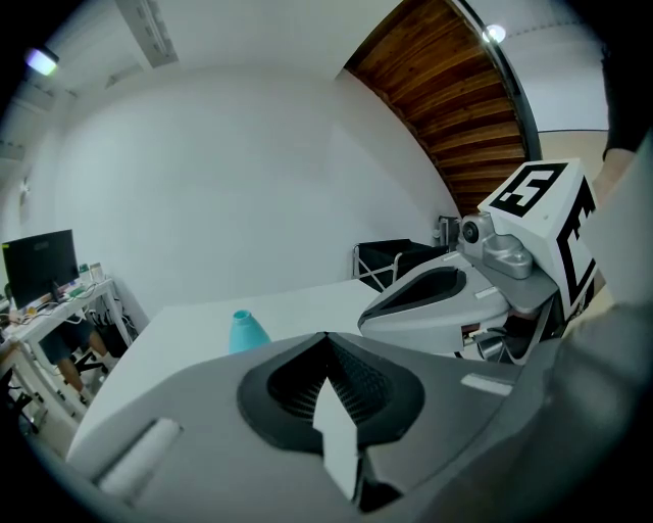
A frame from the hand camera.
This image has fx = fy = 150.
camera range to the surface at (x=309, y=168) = 1145 mm
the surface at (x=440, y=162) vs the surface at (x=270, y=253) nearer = The surface at (x=270, y=253)
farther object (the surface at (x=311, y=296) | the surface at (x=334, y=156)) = The surface at (x=334, y=156)
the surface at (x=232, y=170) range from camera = 930 mm
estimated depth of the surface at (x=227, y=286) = 1099 mm
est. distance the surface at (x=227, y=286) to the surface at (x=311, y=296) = 938 mm
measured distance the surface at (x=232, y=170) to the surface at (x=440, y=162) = 2517 mm
